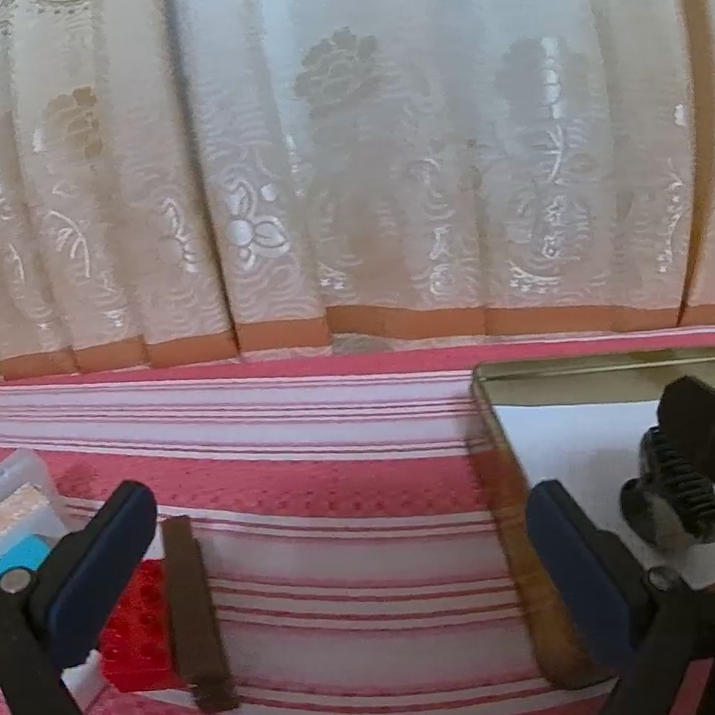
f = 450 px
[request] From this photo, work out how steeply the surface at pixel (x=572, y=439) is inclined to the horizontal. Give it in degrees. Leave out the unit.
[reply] 6
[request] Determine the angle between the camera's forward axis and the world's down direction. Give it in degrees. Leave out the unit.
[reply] 66
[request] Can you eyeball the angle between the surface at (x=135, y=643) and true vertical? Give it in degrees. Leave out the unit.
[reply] 87
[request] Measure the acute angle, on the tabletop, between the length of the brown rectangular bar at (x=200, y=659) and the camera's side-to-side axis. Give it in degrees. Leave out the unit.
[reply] 66
